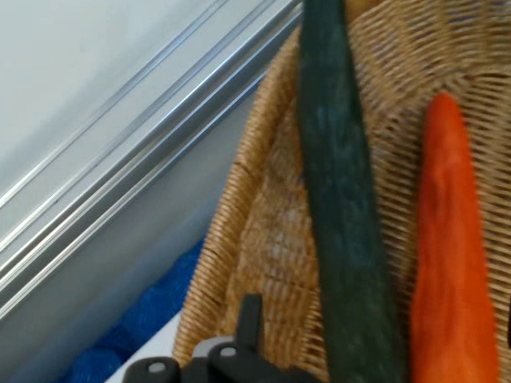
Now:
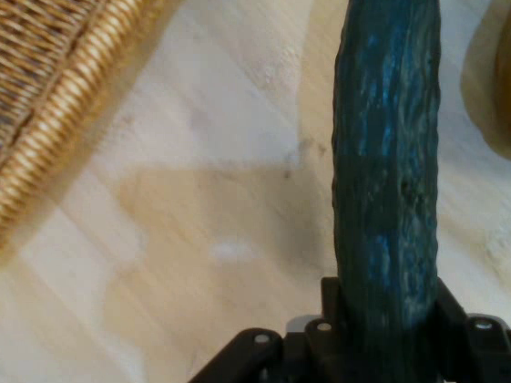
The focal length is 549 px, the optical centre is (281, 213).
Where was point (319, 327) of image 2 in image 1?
on the gripper
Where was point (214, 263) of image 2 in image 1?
out of view
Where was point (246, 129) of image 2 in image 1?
out of view
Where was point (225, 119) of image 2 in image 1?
out of view
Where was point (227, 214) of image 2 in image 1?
out of view
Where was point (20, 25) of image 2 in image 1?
out of view
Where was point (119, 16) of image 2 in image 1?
out of view
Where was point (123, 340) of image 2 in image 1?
out of view
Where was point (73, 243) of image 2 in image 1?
out of view
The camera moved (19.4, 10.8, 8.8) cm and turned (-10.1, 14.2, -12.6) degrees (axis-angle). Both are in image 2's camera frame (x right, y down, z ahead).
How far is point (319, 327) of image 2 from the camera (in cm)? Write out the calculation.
In image 1: it moves with the camera, so can't triangulate
Depth by eye ≈ 13.9 cm
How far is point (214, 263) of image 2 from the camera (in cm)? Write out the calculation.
In image 1: out of view, so can't triangulate
Depth by eye ≈ 23.0 cm
